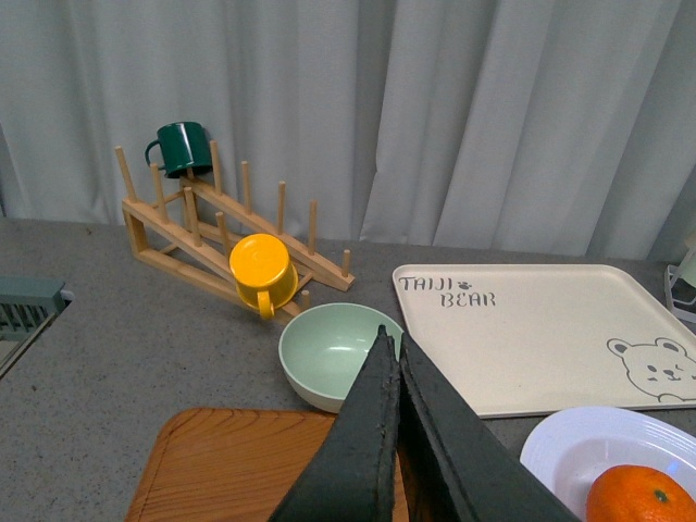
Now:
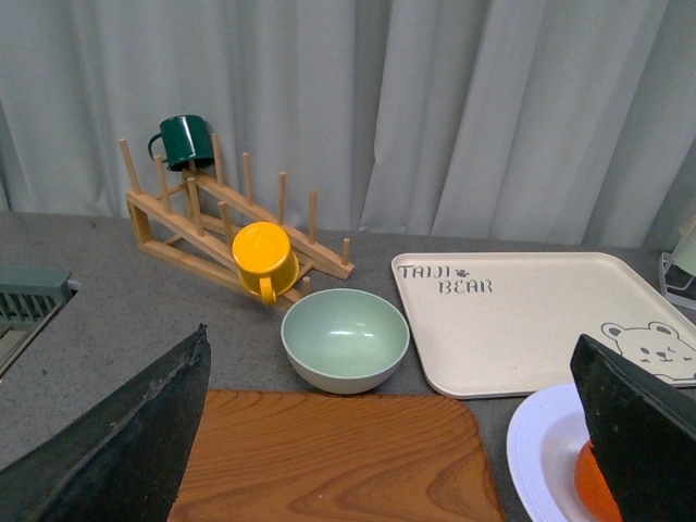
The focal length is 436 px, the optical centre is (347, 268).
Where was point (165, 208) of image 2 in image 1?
[162, 217]
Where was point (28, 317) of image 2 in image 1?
[20, 326]
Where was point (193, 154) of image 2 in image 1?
[191, 162]
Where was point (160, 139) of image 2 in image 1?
[157, 146]
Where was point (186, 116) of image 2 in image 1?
[184, 123]
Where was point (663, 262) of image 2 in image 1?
[669, 275]
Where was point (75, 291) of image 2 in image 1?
[68, 302]
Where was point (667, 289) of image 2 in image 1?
[673, 304]
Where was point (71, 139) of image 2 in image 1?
[67, 145]
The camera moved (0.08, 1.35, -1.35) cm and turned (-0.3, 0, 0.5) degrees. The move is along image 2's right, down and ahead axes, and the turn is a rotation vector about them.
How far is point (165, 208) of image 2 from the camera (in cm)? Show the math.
Same point in image 1: (162, 217)
Lens distortion: small
Corrected for the turn = (162, 217) rotated by (0.3, 0, -0.5) degrees = (161, 216)
Parallax in y = 216 - 208 = 8 px, too small to triangulate
Depth ≈ 59.8 cm
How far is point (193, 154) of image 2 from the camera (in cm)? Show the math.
Same point in image 1: (191, 162)
Lens distortion: small
Corrected for the turn = (191, 162) rotated by (0.3, 0, -0.5) degrees = (190, 161)
Parallax in y = 161 - 154 = 7 px, too small to triangulate
Depth ≈ 64.5 cm
